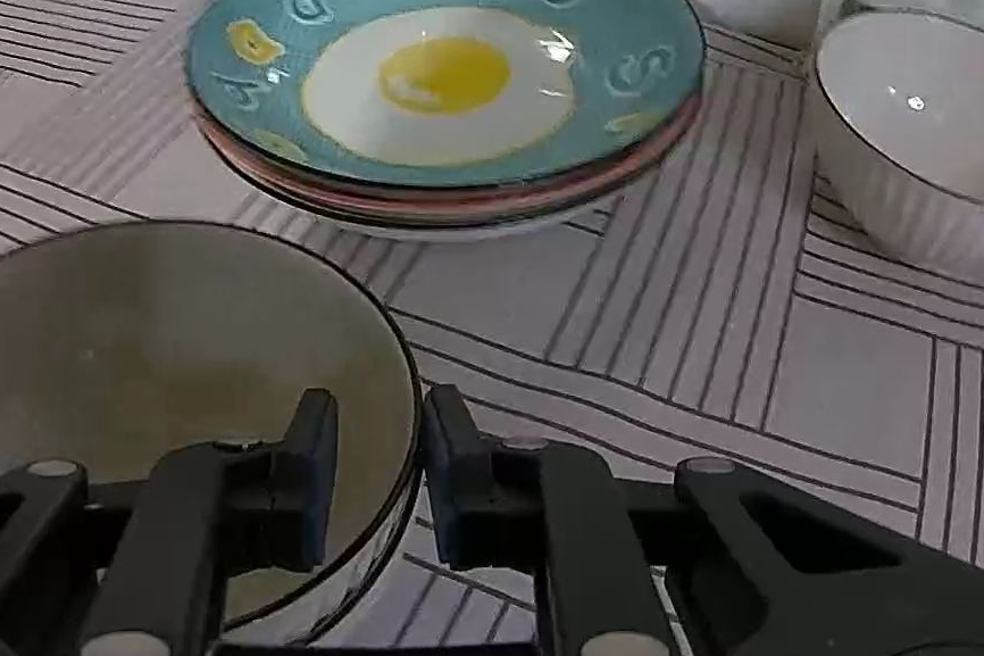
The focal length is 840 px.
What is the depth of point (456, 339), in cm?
26.5
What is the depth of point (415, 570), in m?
0.209
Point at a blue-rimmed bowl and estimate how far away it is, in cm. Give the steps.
Pixel: (440, 55)
Endpoints: (186, 68), (703, 37)
Apparent size = sqrt((703 - 186)**2 + (68 - 37)**2) = 518 px
Actual size ~ 19.6 cm
Depth = focal length * actual size / apparent size = 840 * 19.6 / 518 = 31.8 cm
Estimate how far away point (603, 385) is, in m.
0.245
